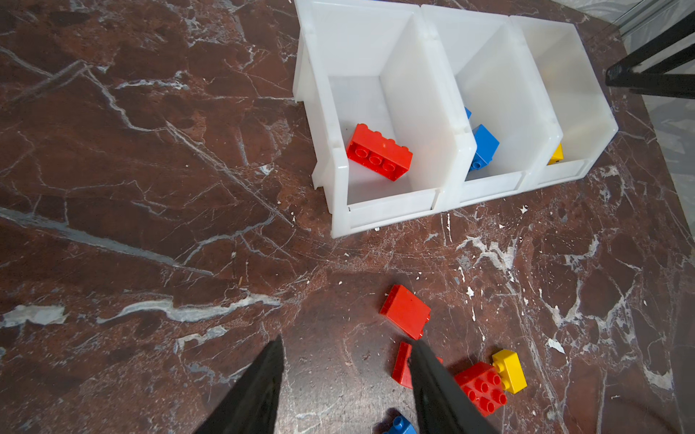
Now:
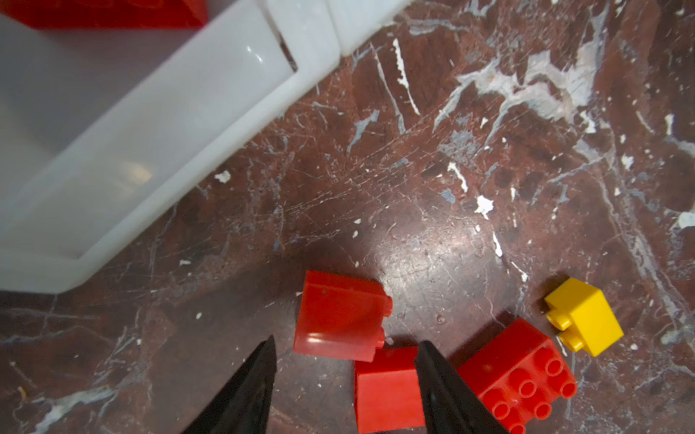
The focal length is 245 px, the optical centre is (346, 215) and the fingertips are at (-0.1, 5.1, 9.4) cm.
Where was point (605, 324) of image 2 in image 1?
[519, 378]
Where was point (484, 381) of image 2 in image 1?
[464, 381]
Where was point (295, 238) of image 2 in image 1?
[393, 267]
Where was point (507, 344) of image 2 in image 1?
[474, 369]
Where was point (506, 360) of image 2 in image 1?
[474, 374]
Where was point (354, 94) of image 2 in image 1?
[431, 224]
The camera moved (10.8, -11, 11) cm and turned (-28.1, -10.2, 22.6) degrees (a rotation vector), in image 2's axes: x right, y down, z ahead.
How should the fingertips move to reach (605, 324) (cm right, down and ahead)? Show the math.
In image 1: (519, 378)
Lens distortion: small, but non-square pixels can throw off triangulation
Estimated depth ≈ 12.7 cm
Right of the camera ≈ 13.5 cm
Down from the camera ≈ 5.3 cm
Offset = (right, down, depth) − fingertips = (13.5, 5.3, 12.7) − (-0.1, 5.1, 9.4) = (13.6, 0.2, 3.3) cm
Between the fingers? no
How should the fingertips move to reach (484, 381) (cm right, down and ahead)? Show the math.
In image 1: (464, 381)
Lens distortion: small
Without the rotation = (464, 381) rotated by (28.1, 10.2, -22.6) degrees = (533, 192)
Shift in y = 192 − 381 = -189 px
Pixels from centre = 192 − 215 = -23 px
Depth = (focal length × move down − pixels from centre × move ahead) / shift = (245 × (-11) − (-23) × 11) / (-189) = (-2695 − (-253)) / (-189) = -2442 / (-189) = 12.9 cm
Right of the camera ≈ 7.3 cm
Down from the camera ≈ 8.1 cm
Offset = (right, down, depth) − fingertips = (7.3, 8.1, 12.9) − (-0.1, 5.1, 9.4) = (7.4, 3.0, 3.5) cm
Between the fingers? no
